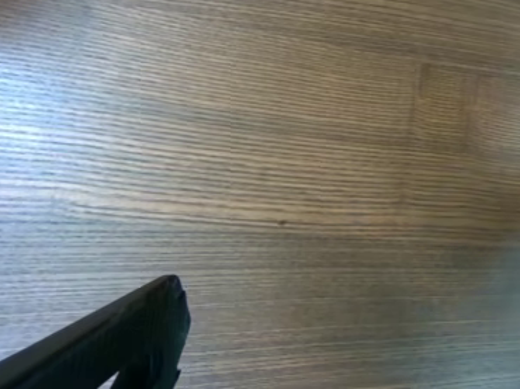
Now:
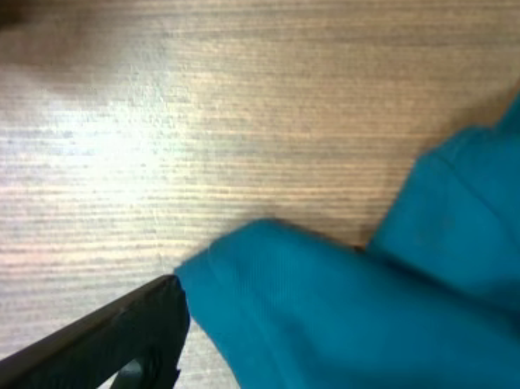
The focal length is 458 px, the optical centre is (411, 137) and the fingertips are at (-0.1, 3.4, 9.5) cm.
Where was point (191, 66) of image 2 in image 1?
[114, 28]
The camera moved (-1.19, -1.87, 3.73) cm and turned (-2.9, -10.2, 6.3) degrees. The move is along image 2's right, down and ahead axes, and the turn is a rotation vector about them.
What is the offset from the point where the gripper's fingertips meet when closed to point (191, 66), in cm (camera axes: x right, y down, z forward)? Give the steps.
Match in image 1: (114, 28)
Lens distortion: small
With the camera's turn undone = (114, 28) rotated by (2.9, 10.2, -6.3) degrees = (206, 41)
Disparity in y = 41 - 66 = -25 px
Pixels from centre = 41 - 137 = -96 px
Depth = (focal length · move down - pixels from centre · move ahead) / disparity = (458 · (-1.87) - (-96) · 3.73) / (-25) = (-856.46 - (-358.08)) / (-25) = -498.38 / (-25) = 19.9 cm
Right of the camera = (x - centre x) · depth / focal length = (191 - 411) · 19.9 / 458 = -9.6 cm
Down from the camera = (y - centre y) · depth / focal length = (66 - 137) · 19.9 / 458 = -3.1 cm
Offset = (right, down, depth) - fingertips = (-9.6, -3.1, 19.9) - (-0.1, 3.4, 9.5) = (-9.5, -6.5, 10.4) cm
Would closing now pinch that exact spot? no
